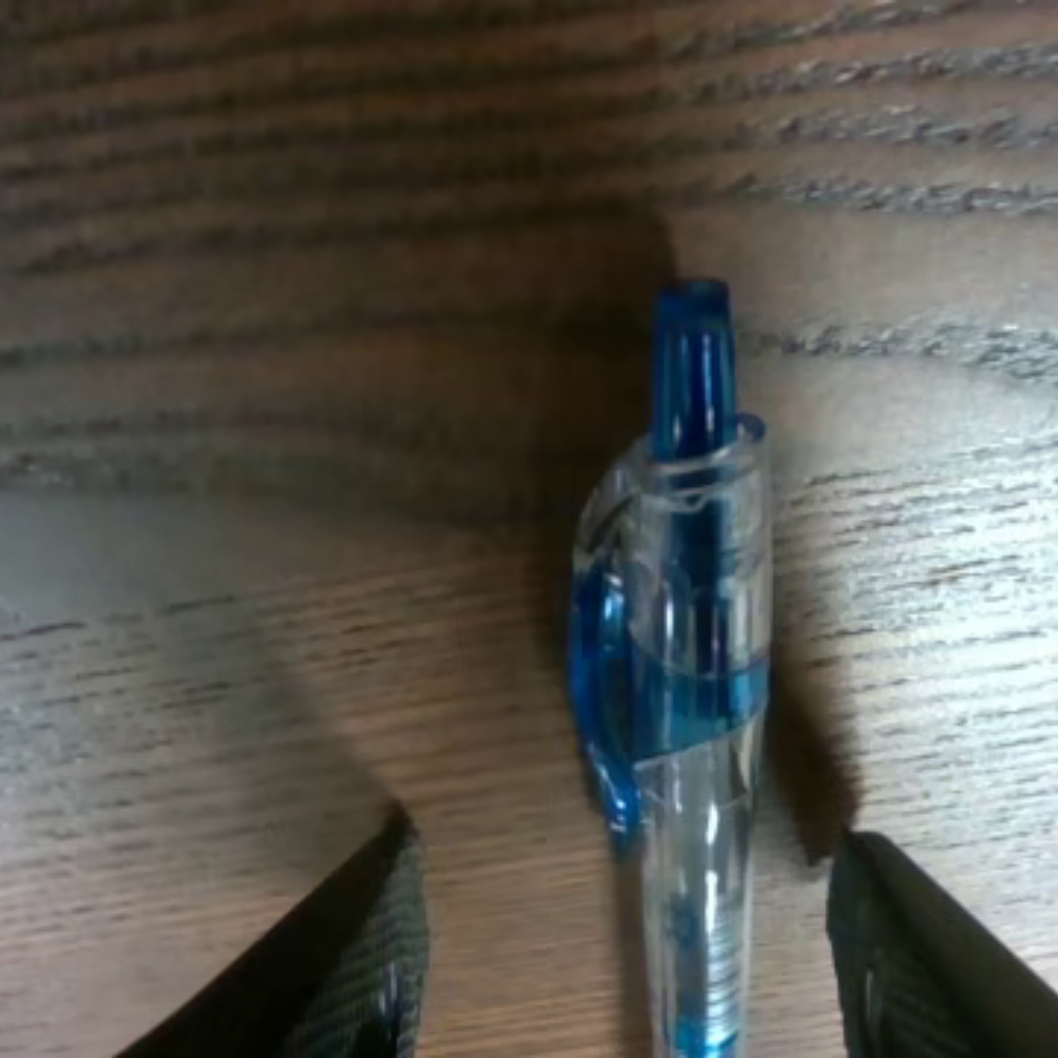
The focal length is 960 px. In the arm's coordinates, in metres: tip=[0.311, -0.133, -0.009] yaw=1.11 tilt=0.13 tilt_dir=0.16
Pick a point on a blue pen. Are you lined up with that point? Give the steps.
Blue pen: at (671, 592)
Where the gripper would land: (630, 876)
Error right in the image ≈ 0.003 m
Error up in the image ≈ 0.037 m
Image right, in the arm's axes = (cos(yaw), sin(yaw)) = (cos(1.11), sin(1.11)) = (0.445, 0.896)
Image up, in the arm's axes = (-sin(yaw), cos(yaw)) = (-0.896, 0.445)
Move = error right × image right + error up × image up = 0.003 × (0.445, 0.896) + 0.037 × (-0.896, 0.445) = (-0.032, 0.019) m
Target = tip + move = (0.311, -0.133) + (-0.032, 0.019) = (0.279, -0.114) m
Distance to move = √((-0.032)² + 0.019²) = 0.037 m
Lined up (within 0.02 m)? 0.037 ≥ 0.02, so no
